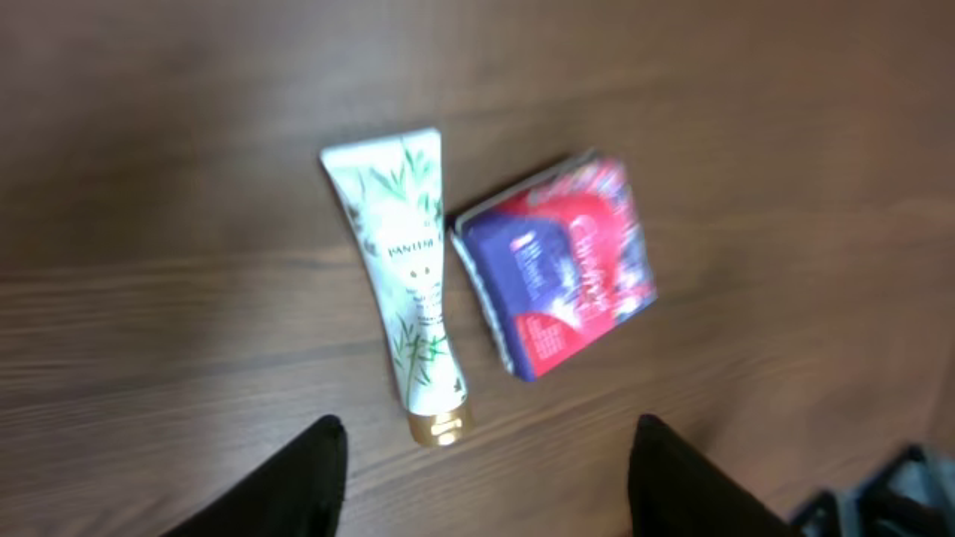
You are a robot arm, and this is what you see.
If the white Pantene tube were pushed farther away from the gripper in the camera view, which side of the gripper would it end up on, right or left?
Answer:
left
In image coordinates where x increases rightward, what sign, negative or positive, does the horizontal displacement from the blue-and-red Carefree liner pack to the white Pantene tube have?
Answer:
negative
